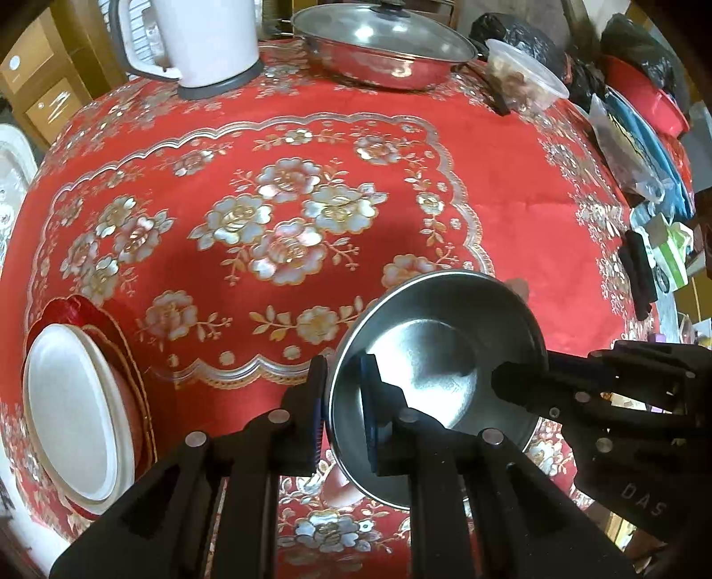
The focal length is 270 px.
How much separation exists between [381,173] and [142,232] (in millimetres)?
244

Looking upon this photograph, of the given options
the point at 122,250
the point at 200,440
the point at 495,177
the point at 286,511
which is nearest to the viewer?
the point at 200,440

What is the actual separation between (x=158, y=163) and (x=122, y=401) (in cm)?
25.8

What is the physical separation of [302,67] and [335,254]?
0.322 metres

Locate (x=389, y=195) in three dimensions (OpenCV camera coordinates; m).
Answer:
(0.043, -0.089, 0.241)

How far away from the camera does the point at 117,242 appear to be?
0.208m

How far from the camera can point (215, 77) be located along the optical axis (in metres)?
0.256

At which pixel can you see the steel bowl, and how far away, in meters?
(438, 382), 0.130 meters

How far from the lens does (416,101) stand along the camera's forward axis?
294 millimetres

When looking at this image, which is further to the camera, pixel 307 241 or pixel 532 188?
pixel 532 188

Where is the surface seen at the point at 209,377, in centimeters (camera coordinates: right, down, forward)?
(-10.1, 6.5, 18.5)

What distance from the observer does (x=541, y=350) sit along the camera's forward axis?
0.099m

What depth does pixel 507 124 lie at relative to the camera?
307 mm

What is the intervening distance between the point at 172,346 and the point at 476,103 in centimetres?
49.7

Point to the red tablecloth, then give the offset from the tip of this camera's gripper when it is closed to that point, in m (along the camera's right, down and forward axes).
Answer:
[511, 187], offset (0.200, -0.158, 0.133)

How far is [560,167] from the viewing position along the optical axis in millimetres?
296

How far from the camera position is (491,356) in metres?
0.123

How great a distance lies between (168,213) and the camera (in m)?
0.220

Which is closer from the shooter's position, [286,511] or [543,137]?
[286,511]
